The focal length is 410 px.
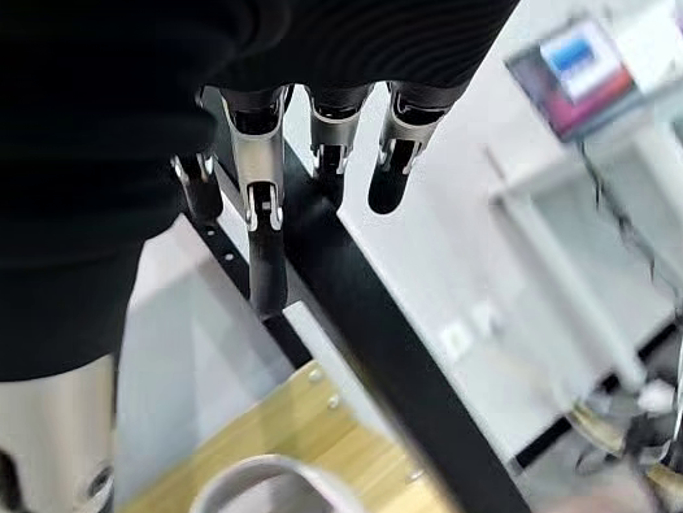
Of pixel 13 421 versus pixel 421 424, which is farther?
pixel 421 424

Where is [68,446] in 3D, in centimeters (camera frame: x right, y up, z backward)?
(-4.3, -3.0, -5.9)

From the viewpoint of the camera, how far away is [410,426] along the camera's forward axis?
0.138 m

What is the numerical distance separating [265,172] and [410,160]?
48 millimetres

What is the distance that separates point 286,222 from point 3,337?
0.092 m

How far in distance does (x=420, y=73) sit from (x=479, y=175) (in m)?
0.839

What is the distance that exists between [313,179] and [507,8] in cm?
7.8

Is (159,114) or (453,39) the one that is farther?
(453,39)

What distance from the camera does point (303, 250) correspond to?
13.5 centimetres

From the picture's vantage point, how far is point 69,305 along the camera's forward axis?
0.052m

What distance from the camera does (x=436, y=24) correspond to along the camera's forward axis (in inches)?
2.85

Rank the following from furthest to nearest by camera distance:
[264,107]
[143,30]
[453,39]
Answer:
[264,107]
[453,39]
[143,30]

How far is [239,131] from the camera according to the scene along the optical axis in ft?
0.368

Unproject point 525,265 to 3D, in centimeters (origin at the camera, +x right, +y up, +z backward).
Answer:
(37.9, -2.1, -89.8)

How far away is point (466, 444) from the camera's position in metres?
0.145

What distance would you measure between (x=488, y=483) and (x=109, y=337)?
140mm

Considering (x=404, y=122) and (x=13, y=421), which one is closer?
(x=13, y=421)

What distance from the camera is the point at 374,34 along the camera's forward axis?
0.072 m

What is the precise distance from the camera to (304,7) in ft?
0.210

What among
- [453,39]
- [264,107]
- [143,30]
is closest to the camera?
[143,30]

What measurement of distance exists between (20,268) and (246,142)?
76 mm

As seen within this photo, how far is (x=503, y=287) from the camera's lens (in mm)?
878

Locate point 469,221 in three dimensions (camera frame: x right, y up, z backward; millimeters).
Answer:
(254, 68, -862)
